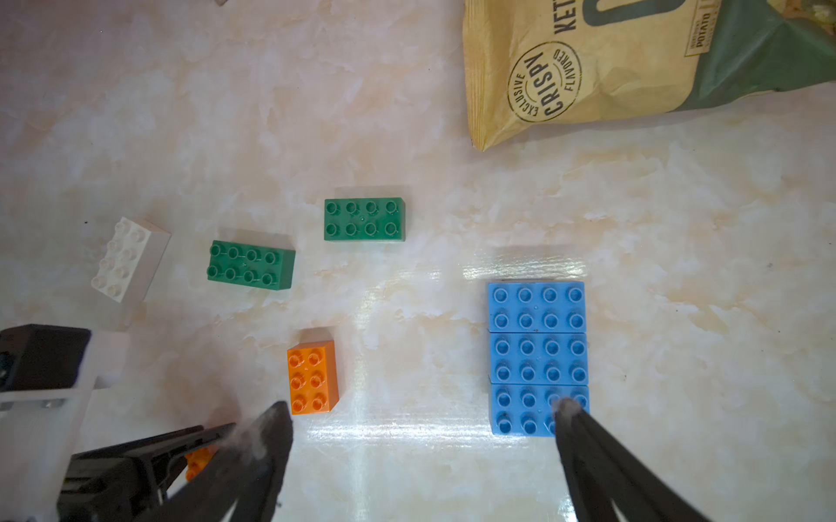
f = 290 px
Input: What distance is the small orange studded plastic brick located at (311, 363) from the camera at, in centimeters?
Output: That's 23.0 cm.
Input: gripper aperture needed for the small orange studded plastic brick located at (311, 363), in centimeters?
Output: Something like 3.5 cm.
